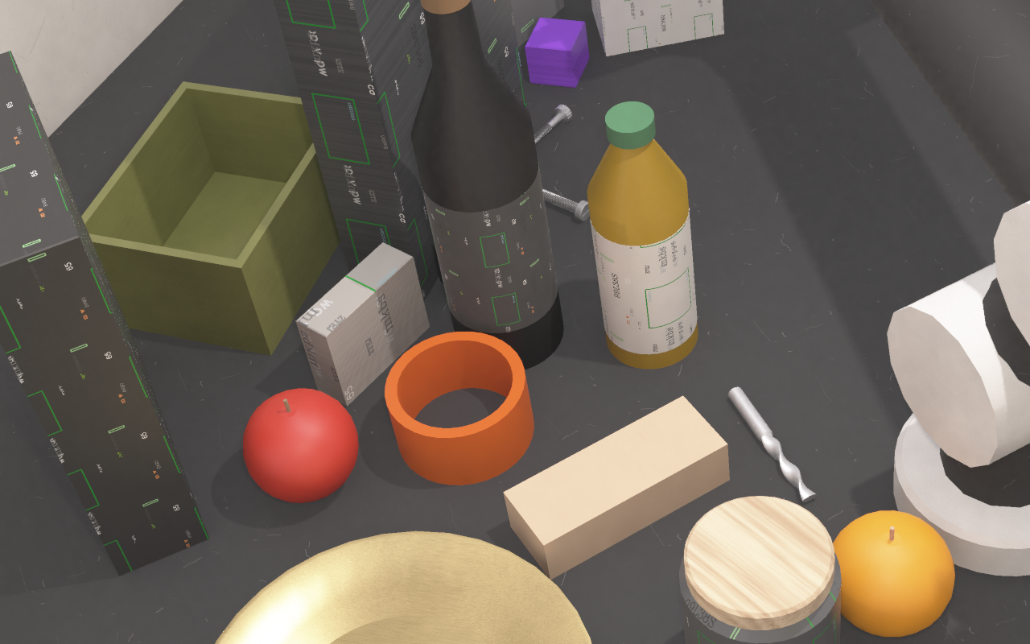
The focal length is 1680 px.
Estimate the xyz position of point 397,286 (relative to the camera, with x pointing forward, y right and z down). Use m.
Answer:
(1.144, -0.080, -0.024)

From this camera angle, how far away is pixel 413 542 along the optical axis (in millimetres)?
1041

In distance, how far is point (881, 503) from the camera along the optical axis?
1.039 meters

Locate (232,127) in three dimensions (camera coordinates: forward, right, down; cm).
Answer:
(129.7, -21.8, -15.0)

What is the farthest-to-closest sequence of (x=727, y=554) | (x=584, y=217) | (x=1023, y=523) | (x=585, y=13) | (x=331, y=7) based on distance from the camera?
(x=585, y=13) → (x=584, y=217) → (x=331, y=7) → (x=1023, y=523) → (x=727, y=554)

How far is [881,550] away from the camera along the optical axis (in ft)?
3.075

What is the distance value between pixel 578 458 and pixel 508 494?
5.0 centimetres

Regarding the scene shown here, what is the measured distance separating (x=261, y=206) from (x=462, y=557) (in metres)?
0.397

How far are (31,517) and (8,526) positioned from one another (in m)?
0.016

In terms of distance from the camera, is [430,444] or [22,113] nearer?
[22,113]

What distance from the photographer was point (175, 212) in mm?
1298

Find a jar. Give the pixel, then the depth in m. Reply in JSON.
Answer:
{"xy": [760, 576], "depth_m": 0.889}

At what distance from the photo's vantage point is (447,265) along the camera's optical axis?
1.099 meters

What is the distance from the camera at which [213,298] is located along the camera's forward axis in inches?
46.06

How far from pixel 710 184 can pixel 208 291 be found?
38.0 centimetres

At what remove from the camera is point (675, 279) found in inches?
42.85

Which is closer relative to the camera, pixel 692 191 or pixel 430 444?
pixel 430 444

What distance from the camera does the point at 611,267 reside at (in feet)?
3.553
